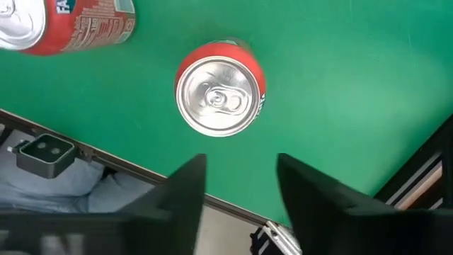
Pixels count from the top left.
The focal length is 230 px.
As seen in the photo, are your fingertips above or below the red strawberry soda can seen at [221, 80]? below
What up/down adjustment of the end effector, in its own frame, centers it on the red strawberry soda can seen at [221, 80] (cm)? up: 3.1 centimeters
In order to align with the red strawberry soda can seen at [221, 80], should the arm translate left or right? left
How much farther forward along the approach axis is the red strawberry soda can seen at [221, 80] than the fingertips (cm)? 5.0 centimeters
